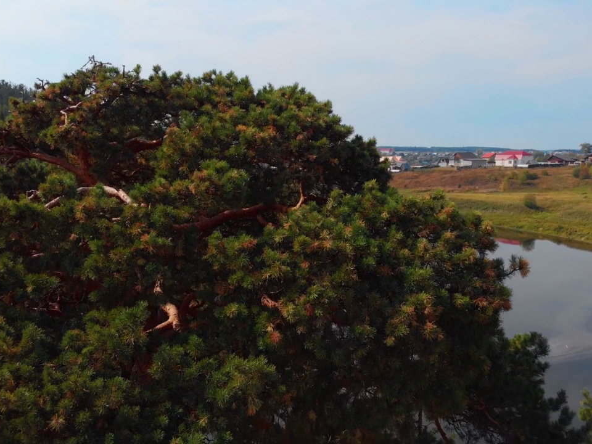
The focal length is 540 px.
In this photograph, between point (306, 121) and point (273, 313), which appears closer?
point (273, 313)

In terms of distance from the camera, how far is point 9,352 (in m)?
4.17

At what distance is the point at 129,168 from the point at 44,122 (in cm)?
118

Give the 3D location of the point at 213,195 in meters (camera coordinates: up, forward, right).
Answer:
(0.24, 4.99, -0.77)

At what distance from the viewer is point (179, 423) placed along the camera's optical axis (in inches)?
166

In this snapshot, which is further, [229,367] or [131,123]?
[131,123]

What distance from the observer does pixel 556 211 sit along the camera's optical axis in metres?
35.5

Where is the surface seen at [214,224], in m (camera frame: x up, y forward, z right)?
(-0.02, 5.56, -0.84)

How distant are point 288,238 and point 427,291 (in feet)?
4.26

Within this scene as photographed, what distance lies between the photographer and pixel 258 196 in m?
5.76

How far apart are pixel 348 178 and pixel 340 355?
8.26 feet

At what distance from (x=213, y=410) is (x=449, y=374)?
233 cm

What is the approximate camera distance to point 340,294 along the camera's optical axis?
14.7ft

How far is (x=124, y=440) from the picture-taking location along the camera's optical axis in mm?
3892

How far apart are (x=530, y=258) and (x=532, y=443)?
71.1 ft

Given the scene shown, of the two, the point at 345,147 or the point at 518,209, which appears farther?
the point at 518,209

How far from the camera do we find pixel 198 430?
4095 mm

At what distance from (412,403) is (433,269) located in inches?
52.1

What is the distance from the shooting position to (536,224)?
33138 mm

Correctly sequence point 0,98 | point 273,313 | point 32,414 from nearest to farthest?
point 32,414 < point 273,313 < point 0,98

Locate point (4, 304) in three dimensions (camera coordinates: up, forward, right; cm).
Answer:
(-70, 451, -246)

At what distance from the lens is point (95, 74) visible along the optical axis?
675cm

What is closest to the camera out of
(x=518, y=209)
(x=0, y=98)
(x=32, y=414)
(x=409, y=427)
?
(x=32, y=414)
